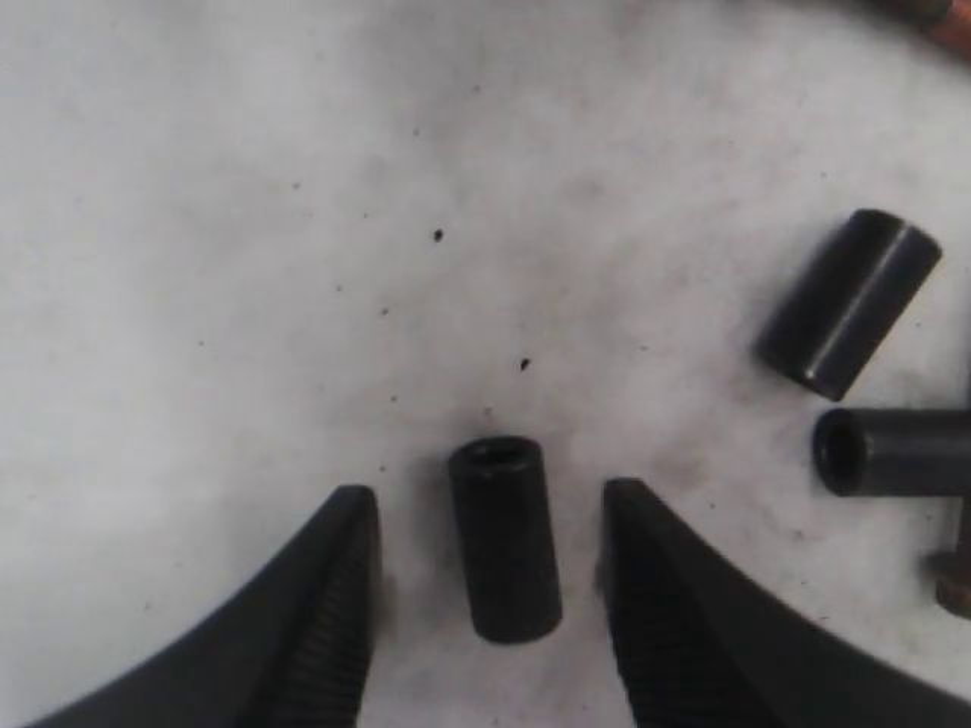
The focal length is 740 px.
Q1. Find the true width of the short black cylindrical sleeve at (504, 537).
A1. roughly 0.7 inches

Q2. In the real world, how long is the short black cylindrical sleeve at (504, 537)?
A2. roughly 1.5 inches

